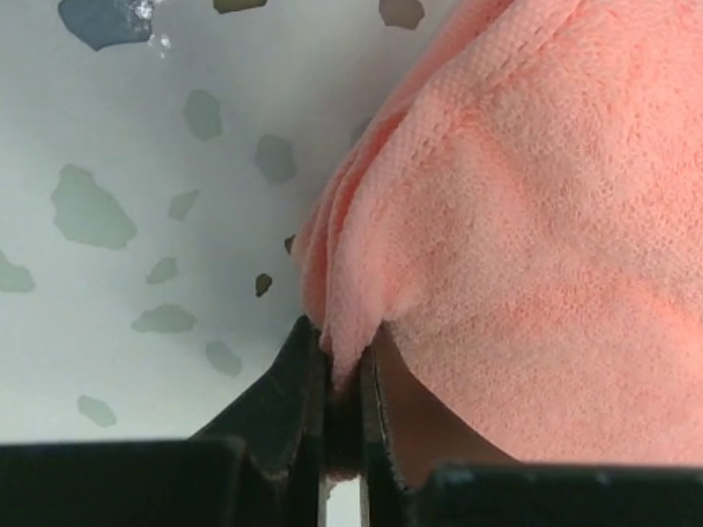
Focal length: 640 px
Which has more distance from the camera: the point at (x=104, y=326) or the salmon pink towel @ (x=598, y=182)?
point at (x=104, y=326)
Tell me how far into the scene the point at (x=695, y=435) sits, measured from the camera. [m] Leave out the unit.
0.160
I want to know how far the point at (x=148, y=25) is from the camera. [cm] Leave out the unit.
11.2
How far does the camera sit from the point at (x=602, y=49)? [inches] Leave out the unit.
4.4
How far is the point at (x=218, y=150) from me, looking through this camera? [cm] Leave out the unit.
12.6
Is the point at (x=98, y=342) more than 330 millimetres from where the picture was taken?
No.
